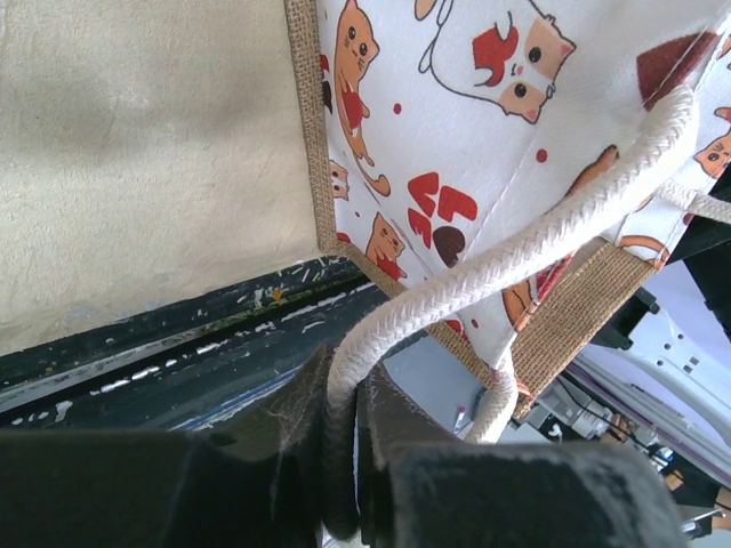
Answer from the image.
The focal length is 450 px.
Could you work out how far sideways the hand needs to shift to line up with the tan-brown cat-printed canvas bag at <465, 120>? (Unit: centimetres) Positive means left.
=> -3.6
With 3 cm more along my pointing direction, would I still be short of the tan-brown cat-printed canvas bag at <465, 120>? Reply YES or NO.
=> YES.
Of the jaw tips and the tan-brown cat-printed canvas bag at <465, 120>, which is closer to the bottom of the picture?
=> The jaw tips.
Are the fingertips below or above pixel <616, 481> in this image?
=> Above.
